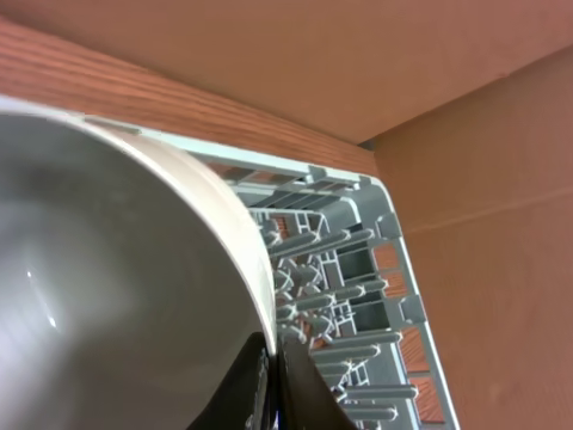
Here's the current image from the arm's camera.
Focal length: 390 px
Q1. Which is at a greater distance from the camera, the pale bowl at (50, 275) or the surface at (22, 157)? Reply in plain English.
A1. The pale bowl at (50, 275) is more distant.

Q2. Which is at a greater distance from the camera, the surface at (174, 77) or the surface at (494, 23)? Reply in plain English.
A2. The surface at (494, 23) is more distant.

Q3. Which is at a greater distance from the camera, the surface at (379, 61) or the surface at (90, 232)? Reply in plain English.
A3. The surface at (379, 61) is more distant.

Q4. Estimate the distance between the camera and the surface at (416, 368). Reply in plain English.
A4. Close to 0.422 metres.

